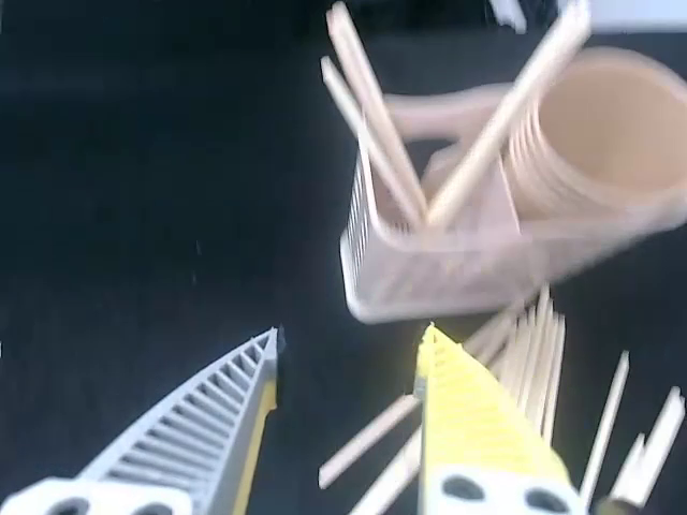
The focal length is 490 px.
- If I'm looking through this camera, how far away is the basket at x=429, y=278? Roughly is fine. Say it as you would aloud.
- Thirty centimetres
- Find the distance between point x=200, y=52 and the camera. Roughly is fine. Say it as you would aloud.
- Forty-three centimetres
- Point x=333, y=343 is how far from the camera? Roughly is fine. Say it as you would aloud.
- Thirty-five centimetres
